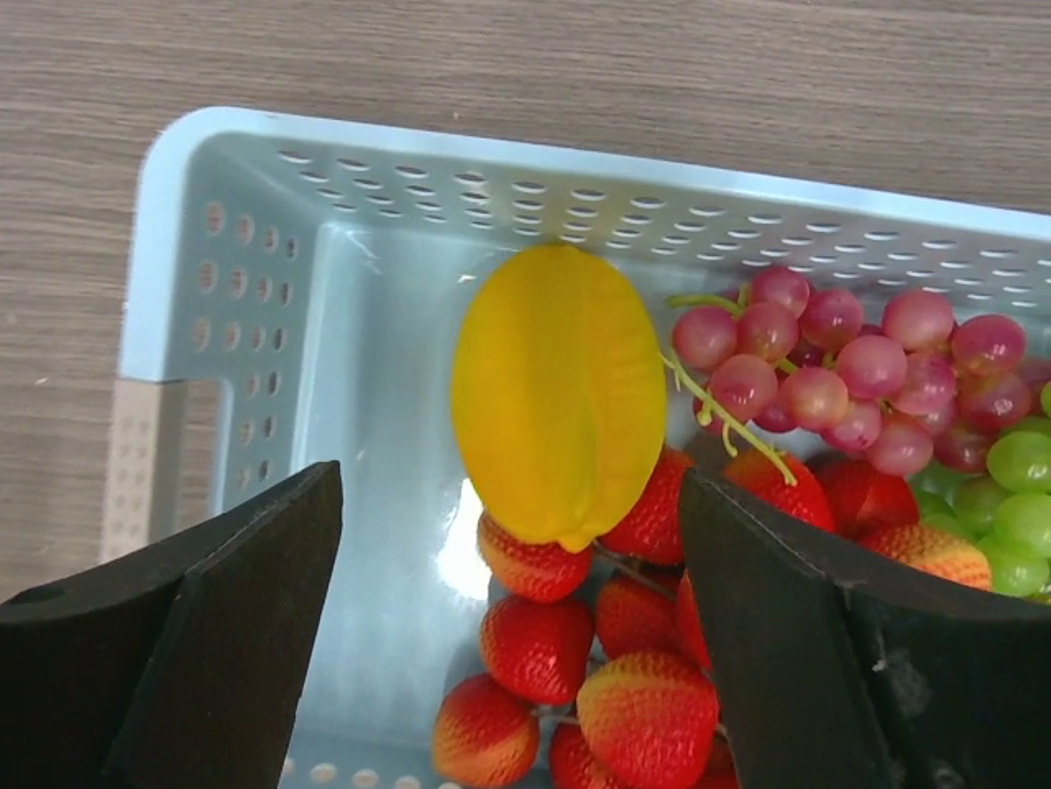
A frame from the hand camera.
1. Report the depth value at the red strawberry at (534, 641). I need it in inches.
About 8.1 in from the camera.
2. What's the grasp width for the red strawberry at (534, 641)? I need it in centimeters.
Best guess: 3.5 cm.
